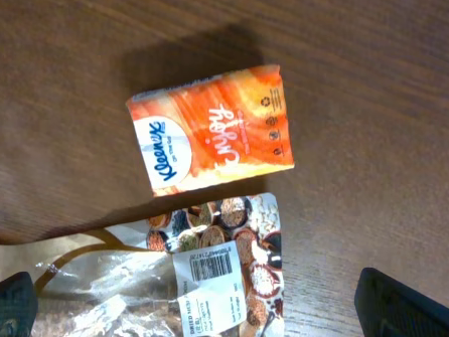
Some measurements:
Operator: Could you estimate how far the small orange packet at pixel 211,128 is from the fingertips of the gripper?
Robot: 84 millimetres
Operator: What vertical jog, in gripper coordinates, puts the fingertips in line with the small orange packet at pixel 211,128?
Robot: up: 22 millimetres
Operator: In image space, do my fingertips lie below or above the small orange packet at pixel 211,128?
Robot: below
